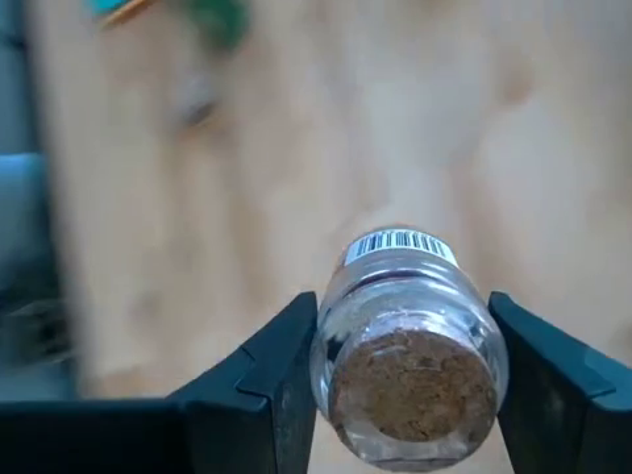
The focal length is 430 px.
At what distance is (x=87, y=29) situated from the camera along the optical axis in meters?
0.405

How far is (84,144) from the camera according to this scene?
15.48 inches

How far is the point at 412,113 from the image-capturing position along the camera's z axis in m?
0.329

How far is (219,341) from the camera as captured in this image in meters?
0.347

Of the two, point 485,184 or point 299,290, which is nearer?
point 485,184

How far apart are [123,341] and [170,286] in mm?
61

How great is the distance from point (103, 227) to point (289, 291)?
0.172 metres

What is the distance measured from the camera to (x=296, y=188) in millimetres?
345

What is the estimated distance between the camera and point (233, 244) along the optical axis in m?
0.353

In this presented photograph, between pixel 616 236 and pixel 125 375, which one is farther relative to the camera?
pixel 125 375

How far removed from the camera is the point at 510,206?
0.305 meters

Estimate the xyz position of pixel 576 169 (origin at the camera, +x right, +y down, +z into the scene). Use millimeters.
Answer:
(193, -51, 296)

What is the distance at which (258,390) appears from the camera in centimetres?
6.1

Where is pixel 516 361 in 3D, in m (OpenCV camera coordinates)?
(0.038, 0.023, 0.076)

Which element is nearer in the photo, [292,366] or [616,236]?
[292,366]

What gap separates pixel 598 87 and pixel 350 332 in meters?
0.335

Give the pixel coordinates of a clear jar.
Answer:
(404, 329)

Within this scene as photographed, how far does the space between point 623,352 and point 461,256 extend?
131 millimetres
